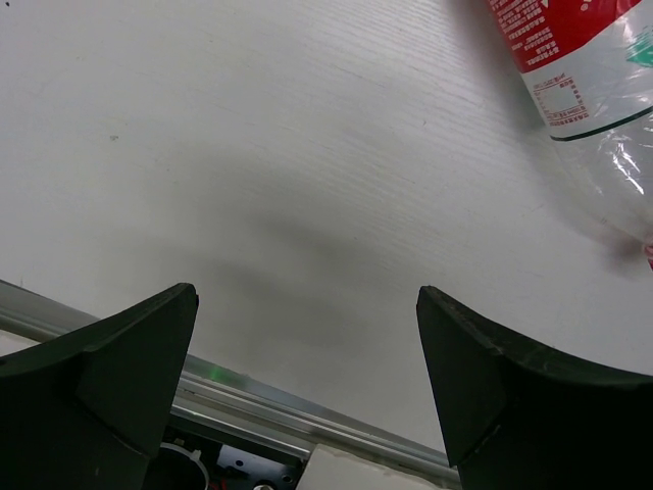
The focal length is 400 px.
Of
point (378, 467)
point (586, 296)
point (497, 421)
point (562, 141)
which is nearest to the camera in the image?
point (497, 421)

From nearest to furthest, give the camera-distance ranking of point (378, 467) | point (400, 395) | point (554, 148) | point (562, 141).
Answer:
point (562, 141)
point (554, 148)
point (400, 395)
point (378, 467)

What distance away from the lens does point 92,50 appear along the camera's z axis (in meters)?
0.230

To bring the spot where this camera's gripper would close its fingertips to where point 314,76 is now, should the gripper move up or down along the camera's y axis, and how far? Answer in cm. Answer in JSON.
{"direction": "up", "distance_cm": 11.3}

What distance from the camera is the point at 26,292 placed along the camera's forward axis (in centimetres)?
29.5

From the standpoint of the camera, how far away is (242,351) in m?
0.290

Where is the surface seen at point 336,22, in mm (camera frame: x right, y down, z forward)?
(9, -120, 212)

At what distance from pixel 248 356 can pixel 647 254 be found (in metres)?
0.252

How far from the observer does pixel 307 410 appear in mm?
306

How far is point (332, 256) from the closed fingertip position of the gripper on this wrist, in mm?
109

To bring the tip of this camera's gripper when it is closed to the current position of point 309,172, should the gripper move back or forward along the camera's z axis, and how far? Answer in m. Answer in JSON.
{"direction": "forward", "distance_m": 0.091}

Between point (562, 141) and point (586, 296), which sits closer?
point (562, 141)

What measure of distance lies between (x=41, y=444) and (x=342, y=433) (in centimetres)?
27.3

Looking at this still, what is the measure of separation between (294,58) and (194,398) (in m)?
0.260

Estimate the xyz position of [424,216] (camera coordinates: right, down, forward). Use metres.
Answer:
(0.064, -0.019, 0.242)

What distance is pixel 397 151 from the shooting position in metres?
0.231

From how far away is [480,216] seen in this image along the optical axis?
0.783ft

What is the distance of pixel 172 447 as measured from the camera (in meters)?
0.302

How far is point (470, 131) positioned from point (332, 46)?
9.0 centimetres

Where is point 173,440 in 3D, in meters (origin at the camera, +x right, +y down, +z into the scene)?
(-0.113, 0.149, 0.309)

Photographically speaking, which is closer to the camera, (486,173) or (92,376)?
(92,376)

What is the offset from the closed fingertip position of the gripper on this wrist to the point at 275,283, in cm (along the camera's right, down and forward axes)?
(-2.3, 0.6, 11.9)

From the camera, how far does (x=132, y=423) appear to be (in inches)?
4.01

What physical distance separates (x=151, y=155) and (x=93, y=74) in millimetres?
56

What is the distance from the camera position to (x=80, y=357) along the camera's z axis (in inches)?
3.18

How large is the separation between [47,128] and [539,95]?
280 mm

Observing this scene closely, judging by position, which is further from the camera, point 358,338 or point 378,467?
point 378,467
